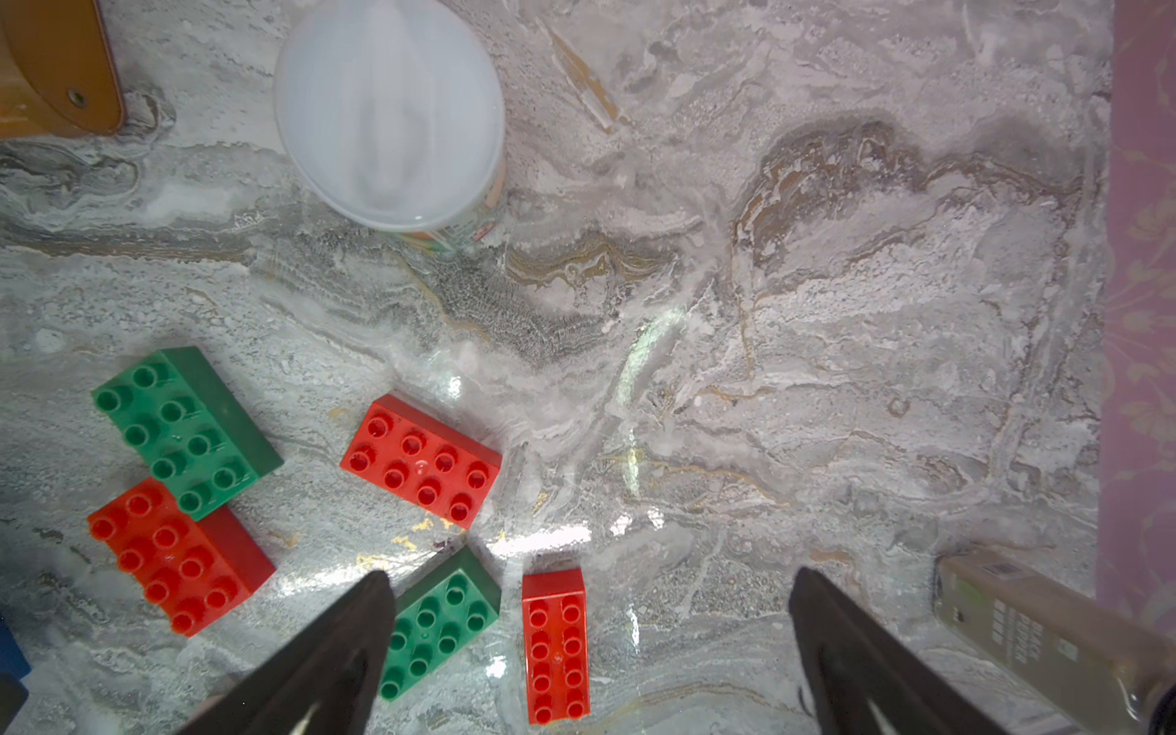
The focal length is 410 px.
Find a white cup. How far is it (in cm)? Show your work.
Pixel: (387, 108)
Endpoints: (277, 125), (506, 125)
Size in the image = 506 - 277 = 229 px
Real size ≈ 6.7 cm
Distance from the camera = focal length * real size / size in the image = 410 * 6.7 / 229 = 12.0 cm
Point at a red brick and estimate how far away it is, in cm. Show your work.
Pixel: (421, 460)
Endpoints: (359, 427), (487, 494)
Size in the image = sqrt((487 - 359)^2 + (494 - 427)^2) = 144 px
Real size ≈ 6.4 cm
Distance from the camera = focal length * real size / size in the image = 410 * 6.4 / 144 = 18.2 cm
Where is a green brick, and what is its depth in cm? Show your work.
Pixel: (439, 620)
Endpoints: (403, 594), (451, 655)
Size in the image = sqrt((451 - 403)^2 + (655 - 594)^2) = 78 px
Real size ≈ 3.5 cm
Distance from the camera = focal length * real size / size in the image = 410 * 3.5 / 78 = 18.4 cm
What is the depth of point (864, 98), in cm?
22.4
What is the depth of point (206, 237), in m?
0.185
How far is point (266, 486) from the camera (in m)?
0.198
